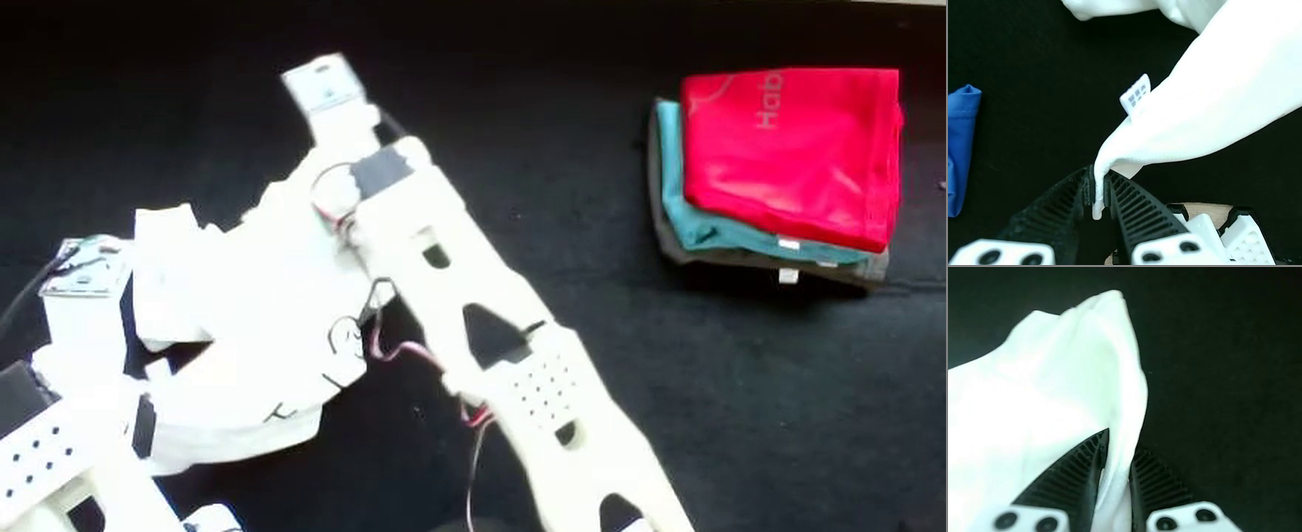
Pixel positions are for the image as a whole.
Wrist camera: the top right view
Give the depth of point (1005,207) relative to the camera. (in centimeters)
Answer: I'd estimate 22.3cm.
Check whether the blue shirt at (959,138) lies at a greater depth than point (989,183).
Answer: No
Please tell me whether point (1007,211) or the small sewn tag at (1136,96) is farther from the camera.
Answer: point (1007,211)
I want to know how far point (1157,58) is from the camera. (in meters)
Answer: Approximately 0.169m.
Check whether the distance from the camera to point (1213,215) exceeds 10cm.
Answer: Yes
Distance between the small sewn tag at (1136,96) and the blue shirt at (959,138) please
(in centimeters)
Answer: Roughly 13.7cm.
